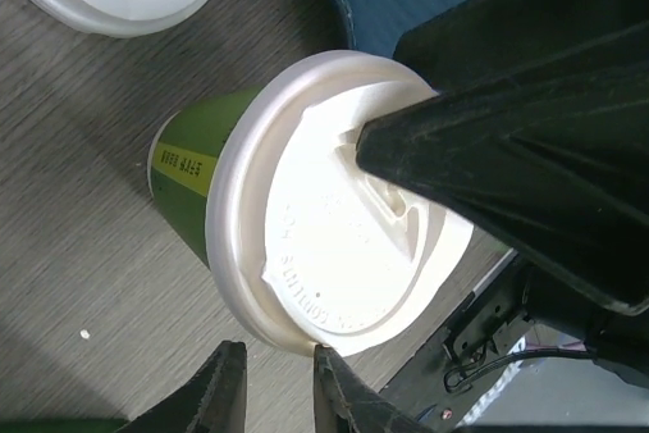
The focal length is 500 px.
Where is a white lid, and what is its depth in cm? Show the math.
Location: (329, 255)
Edges: (291, 68), (369, 347)
Apparent size = sqrt((369 - 291)**2 + (347 - 68)**2) = 290 px
True size ~ 8.3 cm
Depth = focal length * true size / apparent size = 500 * 8.3 / 290 = 14.3 cm
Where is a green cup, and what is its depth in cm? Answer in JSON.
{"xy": [187, 146], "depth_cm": 17.3}
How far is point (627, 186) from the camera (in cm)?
11.2
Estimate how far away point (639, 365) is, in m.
0.314
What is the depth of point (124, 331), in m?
0.243
